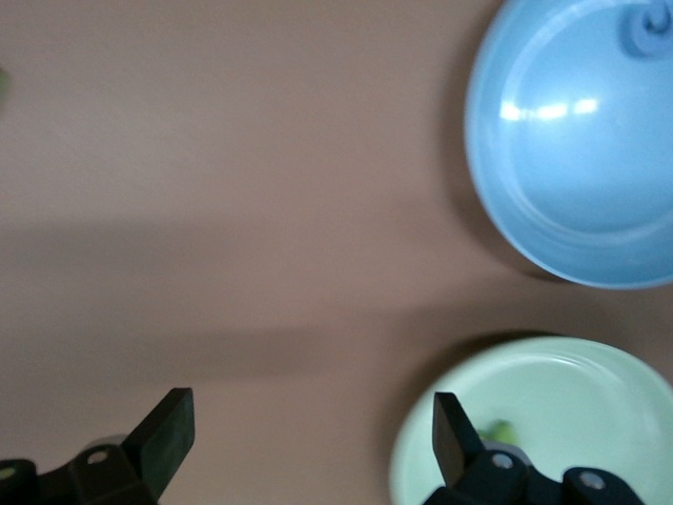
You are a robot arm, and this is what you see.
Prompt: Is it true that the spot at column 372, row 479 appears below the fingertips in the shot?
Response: Yes.

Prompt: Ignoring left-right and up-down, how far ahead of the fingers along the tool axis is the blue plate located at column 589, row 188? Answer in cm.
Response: About 9.5 centimetres along the axis.

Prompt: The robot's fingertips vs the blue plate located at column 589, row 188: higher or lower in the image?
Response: The robot's fingertips are lower in the image.

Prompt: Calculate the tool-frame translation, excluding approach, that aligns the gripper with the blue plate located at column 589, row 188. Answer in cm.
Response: The in-plane displacement from the gripper axis to the blue plate located at column 589, row 188 amounts to 16.5 centimetres right and 9.7 centimetres up.

